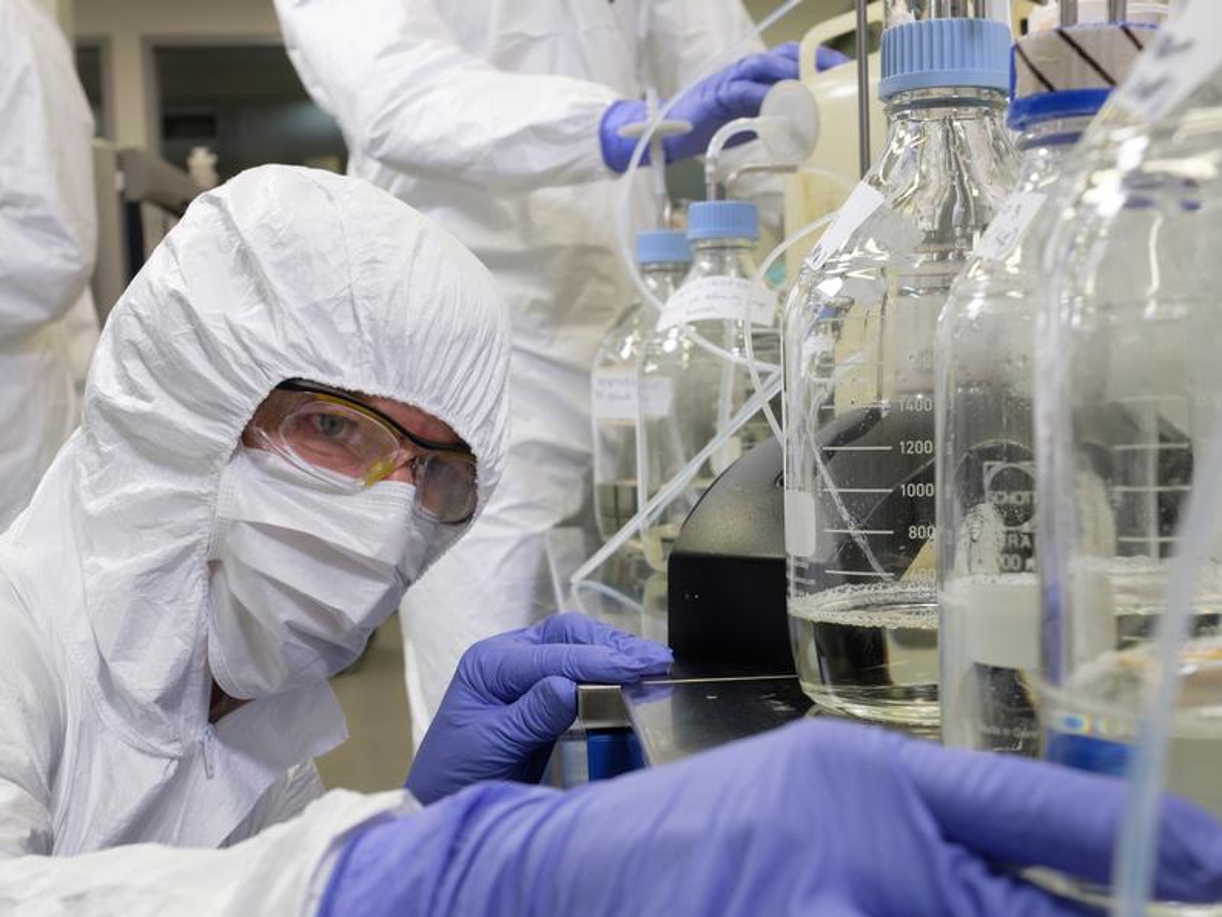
The longest side of the clear glass bottle at x=1005, y=403 is approximately 25.3 cm.
The estimate for the length of the blue bottle cap at x=945, y=56 is 5.0 cm.
The Euclidean distance from the blue bottle cap at x=945, y=56 to the white face mask at x=304, y=572 measures 41.7 cm.
Comparing how far the blue bottle cap at x=945, y=56 and the white face mask are from the camera, the farther is the white face mask.
